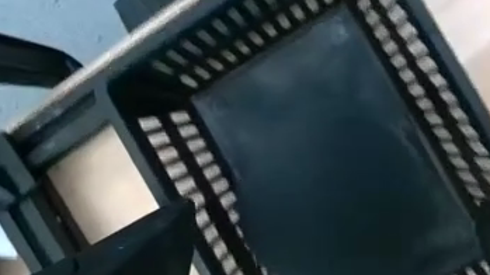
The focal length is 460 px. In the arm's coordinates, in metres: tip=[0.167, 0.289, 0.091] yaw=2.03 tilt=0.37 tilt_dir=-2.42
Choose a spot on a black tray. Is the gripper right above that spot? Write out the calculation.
Black tray: at (330, 157)
Going straight down, the gripper lands at: (337, 177)
Error right in the image ≈ -0.002 m
Error up in the image ≈ 0.009 m
Image right, in the arm's axes = (cos(yaw), sin(yaw)) = (cos(2.03), sin(2.03)) = (-0.443, 0.896)
Image up, in the arm's axes = (-sin(yaw), cos(yaw)) = (-0.896, -0.443)
Move = error right × image right + error up × image up = -0.002 × (-0.443, 0.896) + 0.009 × (-0.896, -0.443) = (-0.007, -0.006) m
Goal = tip + move = (0.167, 0.289) + (-0.007, -0.006) = (0.160, 0.283) m
Distance to move = √((-0.007)² + (-0.006)²) = 0.009 m
Lined up (within 0.02 m)? 0.009 < 0.02, so yes
